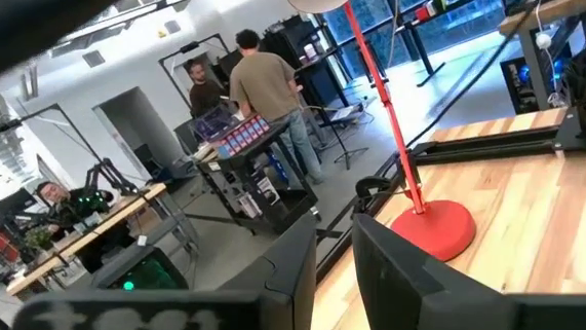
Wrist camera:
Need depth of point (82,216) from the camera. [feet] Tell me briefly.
The depth is 8.8 ft.

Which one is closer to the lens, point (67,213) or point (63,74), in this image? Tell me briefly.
Should be point (67,213).

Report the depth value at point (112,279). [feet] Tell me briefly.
Roughly 7.9 ft.

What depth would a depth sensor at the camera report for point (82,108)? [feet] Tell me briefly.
Looks like 14.9 ft.

